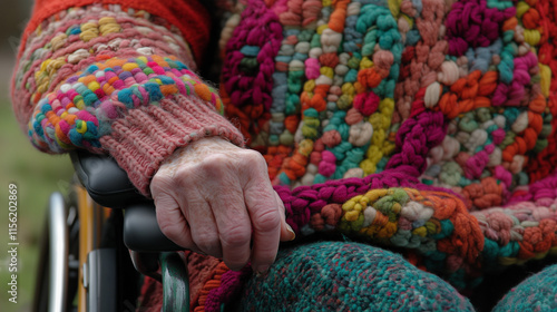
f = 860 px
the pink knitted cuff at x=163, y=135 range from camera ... 635 millimetres
